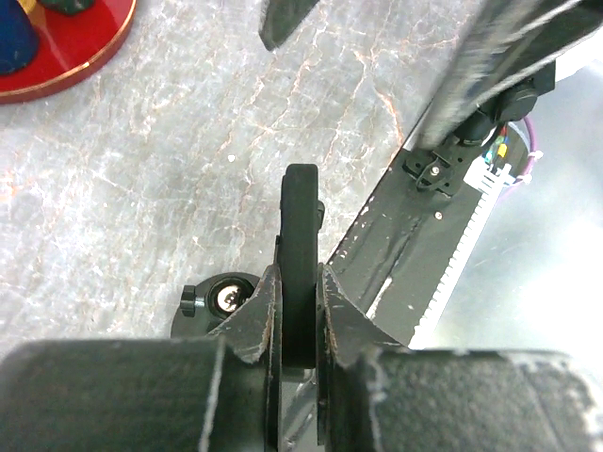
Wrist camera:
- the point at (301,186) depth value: 0.136 metres.
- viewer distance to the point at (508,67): 0.126 metres.
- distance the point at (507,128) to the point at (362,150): 0.205 metres.
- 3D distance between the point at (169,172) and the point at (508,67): 0.339 metres.
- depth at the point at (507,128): 0.478 metres.
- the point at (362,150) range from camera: 0.435 metres.
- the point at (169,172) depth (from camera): 0.388 metres.
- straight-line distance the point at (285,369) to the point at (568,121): 0.559 metres.
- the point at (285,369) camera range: 0.121 metres.
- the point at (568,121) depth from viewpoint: 0.499 metres.
